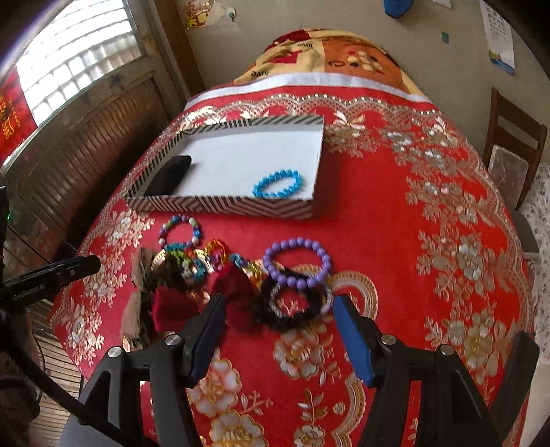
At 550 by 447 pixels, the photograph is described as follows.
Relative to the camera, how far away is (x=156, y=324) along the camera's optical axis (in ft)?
0.573

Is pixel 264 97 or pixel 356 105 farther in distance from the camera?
pixel 264 97

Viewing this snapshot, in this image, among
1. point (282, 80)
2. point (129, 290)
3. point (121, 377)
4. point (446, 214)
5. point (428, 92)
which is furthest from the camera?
point (428, 92)

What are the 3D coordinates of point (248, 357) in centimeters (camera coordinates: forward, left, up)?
(17.7, 2.7, -10.5)

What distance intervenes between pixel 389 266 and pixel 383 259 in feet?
0.035

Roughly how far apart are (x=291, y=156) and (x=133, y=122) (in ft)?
2.000

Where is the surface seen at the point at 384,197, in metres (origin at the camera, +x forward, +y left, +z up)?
(0.250, -0.142, 0.062)

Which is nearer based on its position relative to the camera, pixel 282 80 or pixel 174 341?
pixel 174 341

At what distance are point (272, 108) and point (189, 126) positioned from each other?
238 millimetres

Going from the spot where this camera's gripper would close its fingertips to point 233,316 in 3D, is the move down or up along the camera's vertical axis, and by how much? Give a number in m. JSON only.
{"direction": "down", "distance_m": 0.030}

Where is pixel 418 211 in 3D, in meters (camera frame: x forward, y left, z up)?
(0.229, -0.184, 0.042)

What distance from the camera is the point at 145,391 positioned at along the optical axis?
0.530 feet

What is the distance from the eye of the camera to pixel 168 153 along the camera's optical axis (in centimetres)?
38.9

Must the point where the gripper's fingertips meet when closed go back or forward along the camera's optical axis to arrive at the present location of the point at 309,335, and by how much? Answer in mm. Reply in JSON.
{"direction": "forward", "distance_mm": 50}

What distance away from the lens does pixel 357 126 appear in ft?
1.174

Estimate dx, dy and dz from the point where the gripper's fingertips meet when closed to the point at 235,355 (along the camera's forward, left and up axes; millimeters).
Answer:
(50, 40, -69)

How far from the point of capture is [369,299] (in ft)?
0.612

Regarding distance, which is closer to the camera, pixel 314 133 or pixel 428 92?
pixel 314 133

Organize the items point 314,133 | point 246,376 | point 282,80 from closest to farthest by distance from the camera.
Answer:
point 246,376, point 314,133, point 282,80

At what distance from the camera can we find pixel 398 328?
16.4 cm

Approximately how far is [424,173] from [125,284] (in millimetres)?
484

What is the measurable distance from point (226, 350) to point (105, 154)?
659 millimetres

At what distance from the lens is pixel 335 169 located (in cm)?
29.4

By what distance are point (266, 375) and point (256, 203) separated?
18.1cm

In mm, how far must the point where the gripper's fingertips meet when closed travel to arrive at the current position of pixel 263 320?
64

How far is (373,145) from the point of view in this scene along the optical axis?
0.316m

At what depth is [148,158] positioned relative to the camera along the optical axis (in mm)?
455
